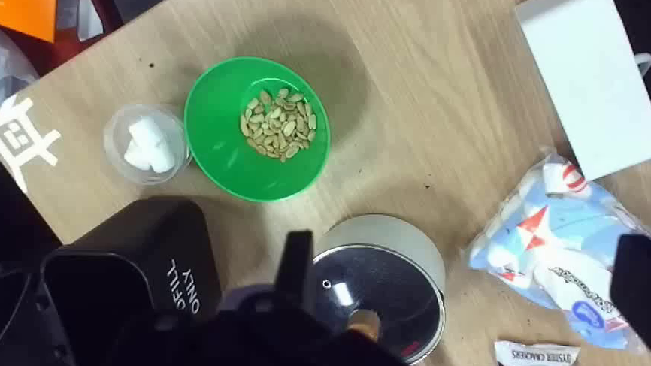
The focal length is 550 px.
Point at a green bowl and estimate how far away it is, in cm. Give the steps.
Location: (219, 122)
Opposite edges: (233, 58), (281, 200)
Size in pixels = √((281 - 233)² + (200 - 58)²) = 150 px
Physical size ≈ 15.5 cm
Distance = focal length × physical size / size in pixels = 550 × 15.5 / 150 = 56.8 cm
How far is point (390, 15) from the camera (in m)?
0.563
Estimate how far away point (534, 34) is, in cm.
49.4
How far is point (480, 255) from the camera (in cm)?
60.9
